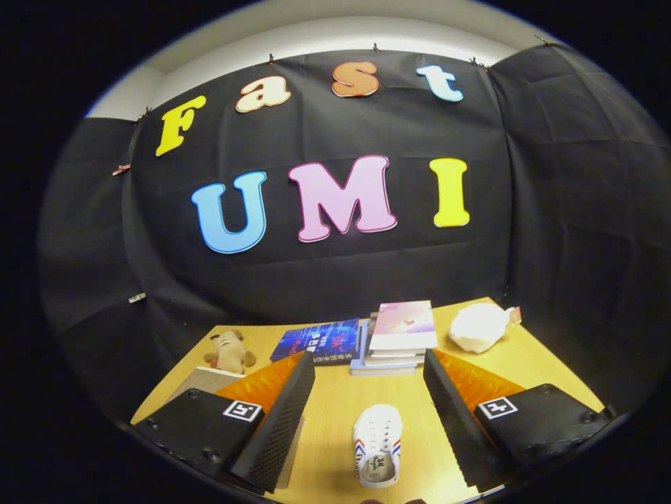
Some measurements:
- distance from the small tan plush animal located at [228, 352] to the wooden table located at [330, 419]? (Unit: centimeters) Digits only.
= 41.0
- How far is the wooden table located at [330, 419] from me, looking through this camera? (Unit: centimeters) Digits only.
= 36.9
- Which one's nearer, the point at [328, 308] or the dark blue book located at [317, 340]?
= dark blue book located at [317, 340]
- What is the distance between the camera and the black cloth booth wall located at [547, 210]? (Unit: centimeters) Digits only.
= 59.3
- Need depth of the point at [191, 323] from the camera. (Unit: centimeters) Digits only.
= 100.2
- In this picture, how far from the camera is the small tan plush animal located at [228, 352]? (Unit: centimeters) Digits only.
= 61.1
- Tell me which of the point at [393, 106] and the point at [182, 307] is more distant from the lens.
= point at [182, 307]
